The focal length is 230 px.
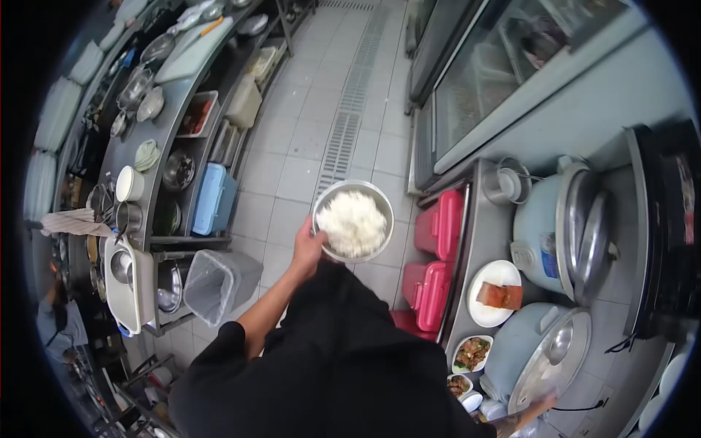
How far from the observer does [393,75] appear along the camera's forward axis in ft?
5.069

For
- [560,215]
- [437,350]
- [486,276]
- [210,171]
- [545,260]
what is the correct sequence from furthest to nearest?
[210,171] > [486,276] > [545,260] > [560,215] > [437,350]

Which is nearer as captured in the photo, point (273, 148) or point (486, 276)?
point (486, 276)

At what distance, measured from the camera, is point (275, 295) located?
1.244 ft

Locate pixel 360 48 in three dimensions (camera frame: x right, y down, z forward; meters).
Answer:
(-0.072, -1.563, 1.550)

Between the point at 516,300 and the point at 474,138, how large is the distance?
1.818 feet

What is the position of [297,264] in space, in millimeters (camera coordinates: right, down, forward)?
(-136, 76, 414)

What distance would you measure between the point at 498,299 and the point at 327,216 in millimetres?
593

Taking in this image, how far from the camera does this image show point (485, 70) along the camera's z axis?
61.5 cm

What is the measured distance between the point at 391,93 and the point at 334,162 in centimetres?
72.0

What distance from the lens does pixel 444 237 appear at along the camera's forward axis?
0.929m

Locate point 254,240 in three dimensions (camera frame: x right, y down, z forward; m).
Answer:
(-0.778, 0.107, 1.398)

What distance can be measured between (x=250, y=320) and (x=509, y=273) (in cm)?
78.4

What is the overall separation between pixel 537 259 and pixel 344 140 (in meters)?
1.358

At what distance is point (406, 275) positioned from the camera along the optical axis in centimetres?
143.9

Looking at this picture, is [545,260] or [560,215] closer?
[560,215]

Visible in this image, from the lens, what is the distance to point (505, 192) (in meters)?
0.622

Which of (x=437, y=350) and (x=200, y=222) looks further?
(x=200, y=222)

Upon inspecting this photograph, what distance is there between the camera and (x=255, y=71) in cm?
110.6

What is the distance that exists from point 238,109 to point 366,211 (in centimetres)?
108.9

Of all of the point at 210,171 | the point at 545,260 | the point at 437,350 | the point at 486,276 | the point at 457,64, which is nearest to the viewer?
the point at 437,350

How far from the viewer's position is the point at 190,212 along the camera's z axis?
85.9 centimetres

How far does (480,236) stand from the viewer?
26.97 inches
